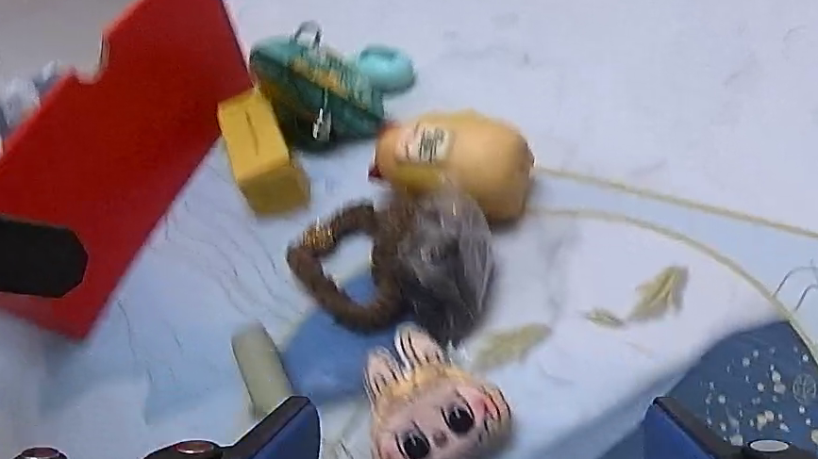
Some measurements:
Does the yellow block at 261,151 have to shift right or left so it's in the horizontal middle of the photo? Right
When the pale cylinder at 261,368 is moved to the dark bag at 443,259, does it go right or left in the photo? Right
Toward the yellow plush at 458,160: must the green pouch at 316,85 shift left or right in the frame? Right
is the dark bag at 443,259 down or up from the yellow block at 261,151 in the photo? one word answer Down
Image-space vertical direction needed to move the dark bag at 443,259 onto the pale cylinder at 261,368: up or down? Down
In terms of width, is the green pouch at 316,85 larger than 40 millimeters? Yes
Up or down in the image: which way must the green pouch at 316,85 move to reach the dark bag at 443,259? Down
